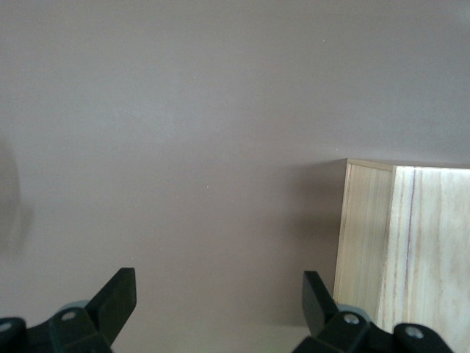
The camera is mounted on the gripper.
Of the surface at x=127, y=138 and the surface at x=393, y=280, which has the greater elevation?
surface at x=393, y=280

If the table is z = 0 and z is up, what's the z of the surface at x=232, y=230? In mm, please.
0

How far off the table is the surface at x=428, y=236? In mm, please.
211

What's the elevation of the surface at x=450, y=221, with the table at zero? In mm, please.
211

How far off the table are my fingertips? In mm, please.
484

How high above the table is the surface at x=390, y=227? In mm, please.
211

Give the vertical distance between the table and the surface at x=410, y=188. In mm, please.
211

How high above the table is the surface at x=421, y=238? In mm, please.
211

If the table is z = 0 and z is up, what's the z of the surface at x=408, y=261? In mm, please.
211

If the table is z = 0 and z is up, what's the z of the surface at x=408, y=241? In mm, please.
211

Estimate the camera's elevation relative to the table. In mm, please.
639

